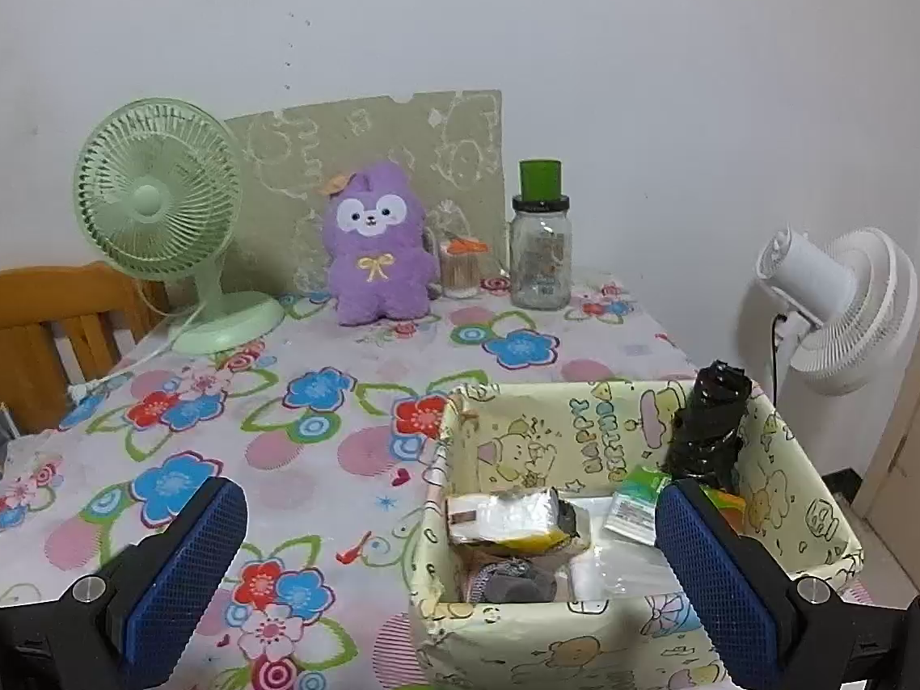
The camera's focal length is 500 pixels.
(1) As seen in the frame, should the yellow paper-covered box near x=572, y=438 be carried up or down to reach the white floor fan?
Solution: up
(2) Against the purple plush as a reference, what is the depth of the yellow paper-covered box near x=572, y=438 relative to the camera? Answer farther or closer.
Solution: closer
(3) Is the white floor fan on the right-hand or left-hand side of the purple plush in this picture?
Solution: right
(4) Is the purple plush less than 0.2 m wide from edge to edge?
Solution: Yes.
